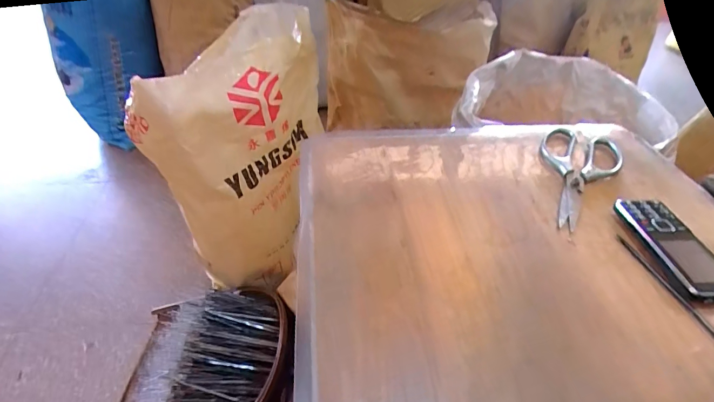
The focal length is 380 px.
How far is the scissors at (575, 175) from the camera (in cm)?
46.3
